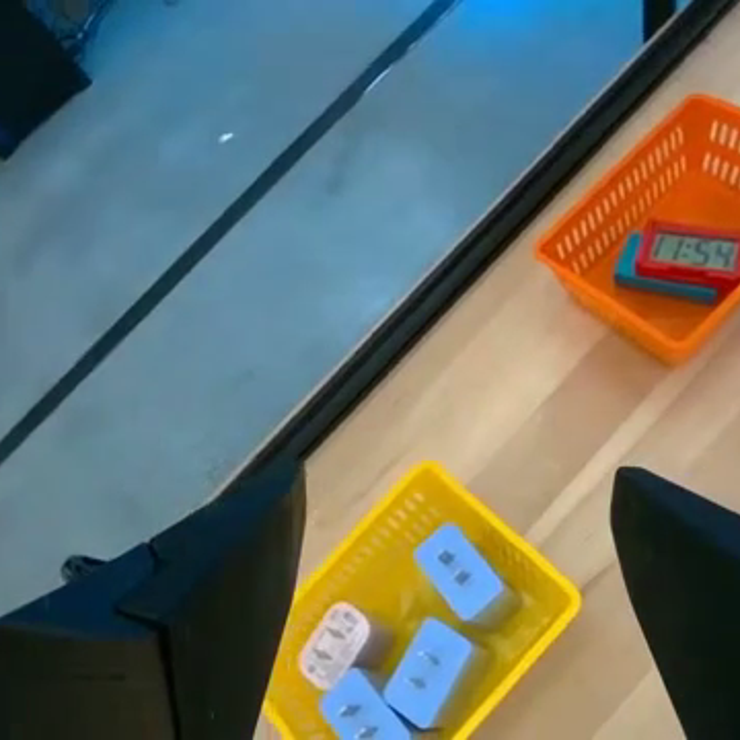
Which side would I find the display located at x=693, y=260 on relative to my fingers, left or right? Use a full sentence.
In the photo, the display located at x=693, y=260 is found to the right of the gripper.
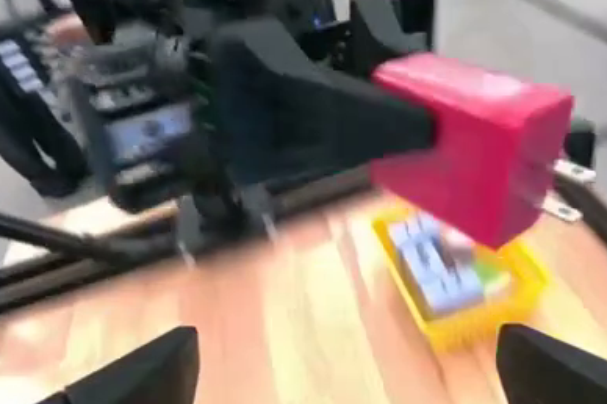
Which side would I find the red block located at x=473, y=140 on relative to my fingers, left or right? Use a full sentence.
In the photo, the red block located at x=473, y=140 is found to the right of the gripper.
